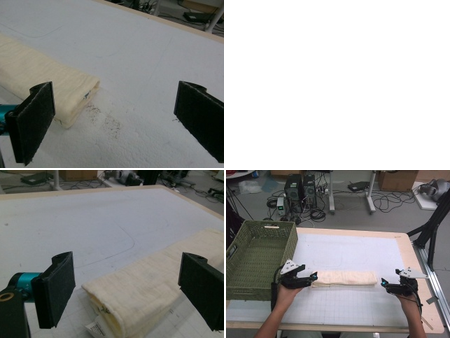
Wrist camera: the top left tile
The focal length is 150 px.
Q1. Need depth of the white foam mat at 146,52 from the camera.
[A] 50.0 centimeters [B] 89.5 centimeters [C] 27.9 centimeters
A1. [C]

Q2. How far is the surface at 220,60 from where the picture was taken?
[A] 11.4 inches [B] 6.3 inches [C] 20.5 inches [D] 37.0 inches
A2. [A]

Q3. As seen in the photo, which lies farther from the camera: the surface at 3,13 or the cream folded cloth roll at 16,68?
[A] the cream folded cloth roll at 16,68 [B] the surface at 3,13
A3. [B]

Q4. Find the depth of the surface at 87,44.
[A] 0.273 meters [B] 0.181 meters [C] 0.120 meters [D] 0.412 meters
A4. [A]

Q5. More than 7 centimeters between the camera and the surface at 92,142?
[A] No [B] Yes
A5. [B]

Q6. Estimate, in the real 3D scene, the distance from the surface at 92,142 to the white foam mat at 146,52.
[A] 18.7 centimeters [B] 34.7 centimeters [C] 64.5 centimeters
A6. [A]

